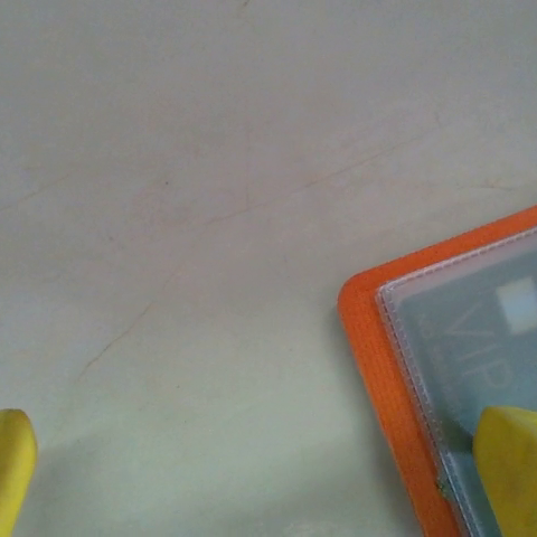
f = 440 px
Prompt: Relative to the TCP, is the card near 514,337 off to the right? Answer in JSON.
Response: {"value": true}

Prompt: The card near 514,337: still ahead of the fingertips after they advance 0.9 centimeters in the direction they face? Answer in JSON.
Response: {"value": true}

